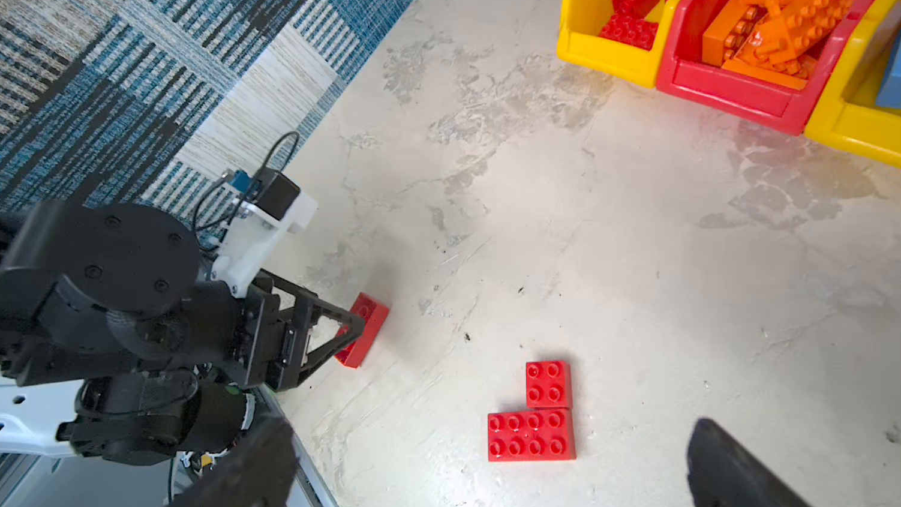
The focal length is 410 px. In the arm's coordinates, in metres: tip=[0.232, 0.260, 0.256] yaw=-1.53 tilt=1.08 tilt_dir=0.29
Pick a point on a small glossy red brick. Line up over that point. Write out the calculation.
Small glossy red brick: pixel (546, 375)
Where the gripper would land: (634, 471)
Error right in the image ≈ -0.052 m
Error up in the image ≈ 0.061 m
Image right, in the arm's axes = (cos(yaw), sin(yaw)) = (cos(-1.53), sin(-1.53)) = (0.041, -0.999)
Image up, in the arm's axes = (-sin(yaw), cos(yaw)) = (0.999, 0.041)
Move = error right × image right + error up × image up = -0.052 × (0.041, -0.999) + 0.061 × (0.999, 0.041) = (0.059, 0.054) m
Goal = tip + move = (0.232, 0.260) + (0.059, 0.054) = (0.291, 0.314) m
Length of the move = √(0.059² + 0.054²) = 0.080 m
Lined up before the move (within 0.02 m)? 0.080 ≥ 0.02, so no
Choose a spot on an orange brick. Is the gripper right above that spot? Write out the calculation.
Orange brick: pixel (794, 25)
Where the gripper would land: (634, 471)
Error right in the image ≈ 0.176 m
Error up in the image ≈ 0.261 m
Image right, in the arm's axes = (cos(yaw), sin(yaw)) = (cos(-1.53), sin(-1.53)) = (0.041, -0.999)
Image up, in the arm's axes = (-sin(yaw), cos(yaw)) = (0.999, 0.041)
Move = error right × image right + error up × image up = 0.176 × (0.041, -0.999) + 0.261 × (0.999, 0.041) = (0.268, -0.165) m
Goal = tip + move = (0.232, 0.260) + (0.268, -0.165) = (0.500, 0.095) m
Length of the move = √(0.268² + (-0.165)²) = 0.315 m
Lined up (within 0.02 m)? 0.315 ≥ 0.02, so no
